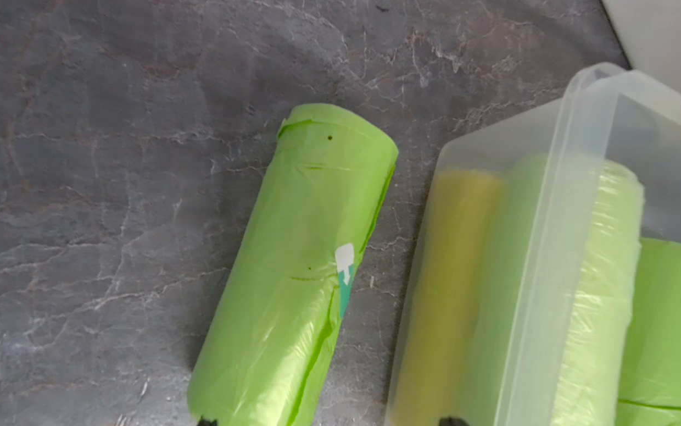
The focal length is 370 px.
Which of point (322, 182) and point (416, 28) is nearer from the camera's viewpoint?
point (322, 182)

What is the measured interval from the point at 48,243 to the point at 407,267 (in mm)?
170

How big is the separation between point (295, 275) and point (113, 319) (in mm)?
81

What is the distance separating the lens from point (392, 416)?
0.194 m

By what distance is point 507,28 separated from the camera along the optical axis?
0.791 feet

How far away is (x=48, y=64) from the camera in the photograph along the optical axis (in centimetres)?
13.8

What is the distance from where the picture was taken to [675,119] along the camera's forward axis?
0.521 feet

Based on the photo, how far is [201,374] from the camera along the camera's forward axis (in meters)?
0.137

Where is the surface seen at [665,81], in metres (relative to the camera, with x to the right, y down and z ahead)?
(0.233, -0.087, 0.282)

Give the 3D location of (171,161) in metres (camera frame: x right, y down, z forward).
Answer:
(-0.073, -0.020, 0.157)

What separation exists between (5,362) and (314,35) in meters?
0.184

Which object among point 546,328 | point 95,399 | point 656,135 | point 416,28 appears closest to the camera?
point 546,328

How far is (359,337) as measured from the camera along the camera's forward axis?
19.9 centimetres

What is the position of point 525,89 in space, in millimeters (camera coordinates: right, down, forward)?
(119, -74, 249)

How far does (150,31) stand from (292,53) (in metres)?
0.062

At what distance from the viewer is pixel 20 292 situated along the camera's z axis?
0.439 feet

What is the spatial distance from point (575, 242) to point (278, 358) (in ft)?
0.359

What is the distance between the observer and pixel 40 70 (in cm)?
13.8

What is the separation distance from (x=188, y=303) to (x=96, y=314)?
0.035m

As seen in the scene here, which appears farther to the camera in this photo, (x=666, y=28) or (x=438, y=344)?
(x=666, y=28)

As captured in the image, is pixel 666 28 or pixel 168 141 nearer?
pixel 168 141

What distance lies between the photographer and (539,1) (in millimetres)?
252

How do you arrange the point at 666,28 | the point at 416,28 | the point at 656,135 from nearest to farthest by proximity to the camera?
the point at 656,135 → the point at 416,28 → the point at 666,28
